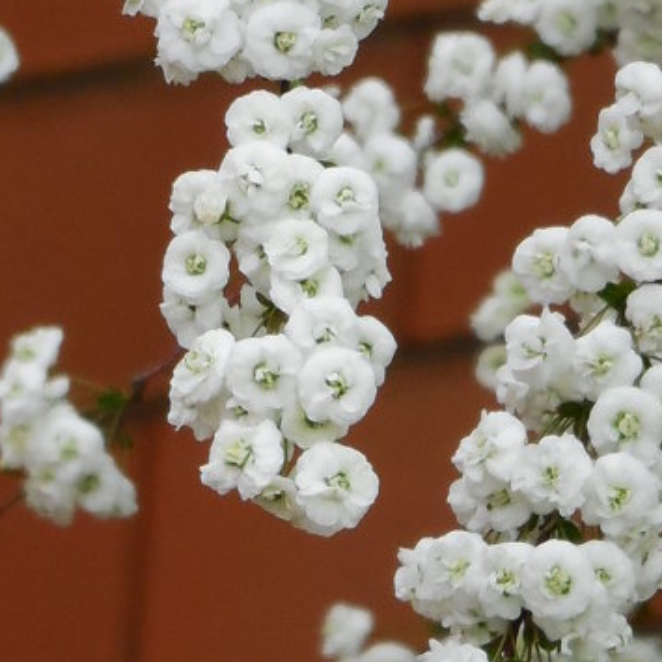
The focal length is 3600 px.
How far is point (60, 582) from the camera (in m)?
0.70
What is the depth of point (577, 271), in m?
0.48
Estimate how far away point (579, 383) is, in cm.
47.1
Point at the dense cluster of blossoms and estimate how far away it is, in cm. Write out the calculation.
Location: (278, 310)
Opposite edges: (271, 94), (289, 519)
Size in pixels = √((289 - 271)² + (519 - 94)²) = 425 px
Real size ≈ 5.3 cm
Depth = focal length · real size / size in pixels = 3600 · 5.3 / 425 = 44.9 cm
